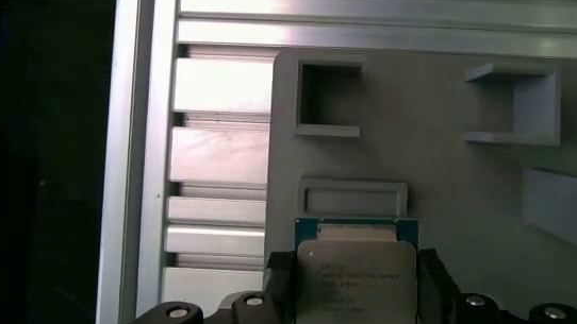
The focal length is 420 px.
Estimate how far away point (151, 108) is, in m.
0.243
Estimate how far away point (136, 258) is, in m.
0.240
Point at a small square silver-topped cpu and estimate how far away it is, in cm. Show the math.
Pixel: (357, 294)
Endpoints: (298, 294), (416, 296)
Apparent span = √((416 − 298)² + (296 − 294)²) = 118 px
Actual span ≈ 4.2 cm
Distance from the camera = focal length × actual span / apparent span = 420 × 4.2 / 118 = 14.9 cm
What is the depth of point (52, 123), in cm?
109.5
